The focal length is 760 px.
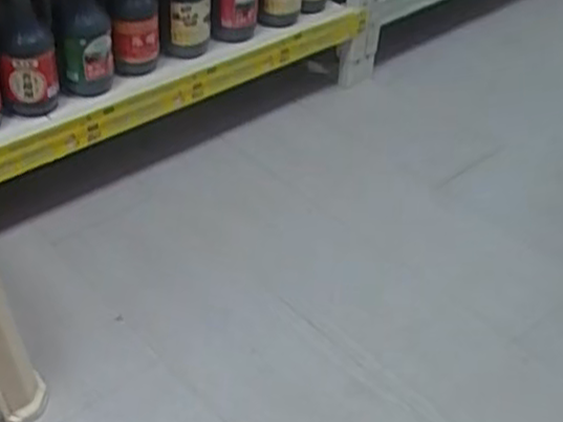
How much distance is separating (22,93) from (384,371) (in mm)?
663

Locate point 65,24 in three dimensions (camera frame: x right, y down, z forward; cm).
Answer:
(-32.8, -28.3, 112.8)

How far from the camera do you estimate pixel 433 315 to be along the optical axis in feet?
3.582

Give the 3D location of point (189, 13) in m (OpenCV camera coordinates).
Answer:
(-0.155, -0.333, 1.256)

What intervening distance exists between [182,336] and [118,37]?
19.32 inches

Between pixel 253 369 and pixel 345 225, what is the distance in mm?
373

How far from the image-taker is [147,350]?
1.032m

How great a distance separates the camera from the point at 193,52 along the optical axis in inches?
51.11

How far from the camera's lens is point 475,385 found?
3.277 ft

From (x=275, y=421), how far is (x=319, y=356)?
4.62 inches

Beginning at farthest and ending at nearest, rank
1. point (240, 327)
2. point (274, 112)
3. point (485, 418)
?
1. point (274, 112)
2. point (240, 327)
3. point (485, 418)

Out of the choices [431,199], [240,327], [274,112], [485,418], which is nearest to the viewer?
[485,418]

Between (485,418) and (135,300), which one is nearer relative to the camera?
(485,418)

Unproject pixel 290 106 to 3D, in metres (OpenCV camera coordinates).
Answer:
(0.018, -0.203, 1.459)

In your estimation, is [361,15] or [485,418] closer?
[485,418]

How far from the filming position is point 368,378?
100.6 centimetres

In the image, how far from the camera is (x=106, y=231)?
1.214 meters

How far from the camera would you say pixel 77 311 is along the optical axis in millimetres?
1075

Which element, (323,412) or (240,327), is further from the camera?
(240,327)

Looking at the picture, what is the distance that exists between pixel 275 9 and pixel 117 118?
1.377 ft

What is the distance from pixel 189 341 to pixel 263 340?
0.104m

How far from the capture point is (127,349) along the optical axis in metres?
1.027

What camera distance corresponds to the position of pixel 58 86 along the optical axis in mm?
1170
